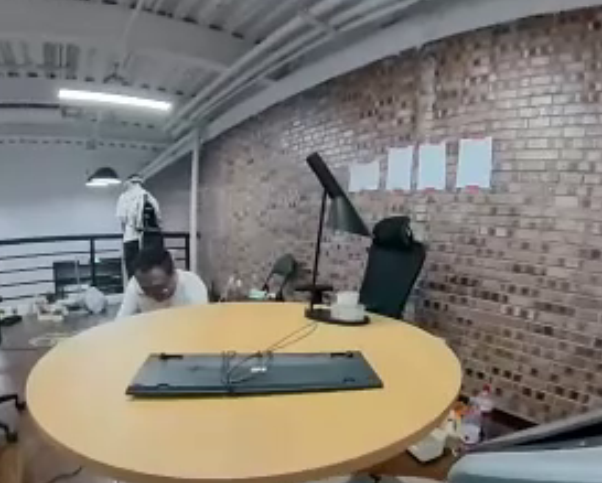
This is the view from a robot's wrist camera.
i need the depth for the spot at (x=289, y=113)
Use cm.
345.7cm
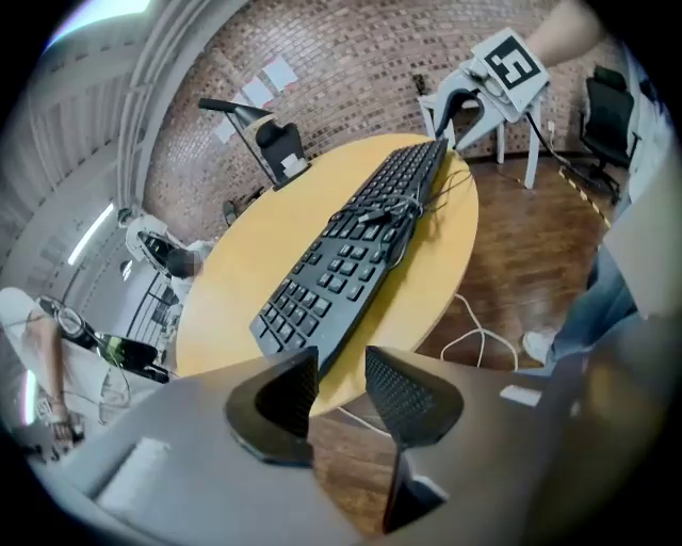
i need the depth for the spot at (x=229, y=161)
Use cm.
160.3cm
